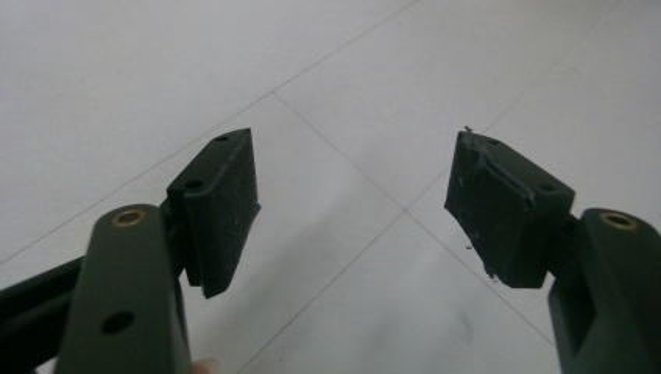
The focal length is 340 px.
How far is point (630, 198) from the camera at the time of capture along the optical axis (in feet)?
0.523

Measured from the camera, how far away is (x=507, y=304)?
0.135 metres

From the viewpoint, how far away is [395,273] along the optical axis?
138 millimetres

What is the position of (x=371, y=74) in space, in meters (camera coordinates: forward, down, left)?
(0.188, -0.063, -0.023)

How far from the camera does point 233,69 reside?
0.605ft

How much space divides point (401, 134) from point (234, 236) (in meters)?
0.107

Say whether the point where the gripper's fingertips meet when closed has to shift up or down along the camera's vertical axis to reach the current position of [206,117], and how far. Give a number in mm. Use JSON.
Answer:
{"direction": "up", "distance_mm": 30}

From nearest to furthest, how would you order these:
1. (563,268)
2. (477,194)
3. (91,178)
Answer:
(563,268)
(477,194)
(91,178)

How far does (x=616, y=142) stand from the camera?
0.175 metres

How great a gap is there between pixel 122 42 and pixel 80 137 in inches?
2.57

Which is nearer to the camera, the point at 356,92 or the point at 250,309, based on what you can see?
the point at 250,309

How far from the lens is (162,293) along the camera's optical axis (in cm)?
5.9

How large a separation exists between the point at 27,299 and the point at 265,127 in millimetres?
118

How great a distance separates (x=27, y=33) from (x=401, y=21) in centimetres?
21.6

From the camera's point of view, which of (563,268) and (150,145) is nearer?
(563,268)

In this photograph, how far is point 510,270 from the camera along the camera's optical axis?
83 mm

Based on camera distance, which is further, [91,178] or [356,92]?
[356,92]

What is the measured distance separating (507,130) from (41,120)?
0.233m

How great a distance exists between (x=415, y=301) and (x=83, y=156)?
0.528 ft

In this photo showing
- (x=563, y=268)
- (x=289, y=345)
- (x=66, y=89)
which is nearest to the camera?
(x=563, y=268)

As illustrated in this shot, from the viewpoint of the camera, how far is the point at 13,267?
0.131 metres

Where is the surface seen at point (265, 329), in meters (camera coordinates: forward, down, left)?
(0.126, 0.053, 0.024)

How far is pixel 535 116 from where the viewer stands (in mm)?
180

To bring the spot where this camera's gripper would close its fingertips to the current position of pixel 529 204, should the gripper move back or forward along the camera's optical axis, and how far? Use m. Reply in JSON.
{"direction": "back", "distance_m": 0.032}

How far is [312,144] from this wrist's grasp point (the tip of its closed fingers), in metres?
0.061

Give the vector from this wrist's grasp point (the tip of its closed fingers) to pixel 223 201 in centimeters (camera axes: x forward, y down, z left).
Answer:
(-2.3, 0.8, 3.1)

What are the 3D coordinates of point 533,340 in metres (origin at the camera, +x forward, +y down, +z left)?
(0.128, 0.059, -0.078)
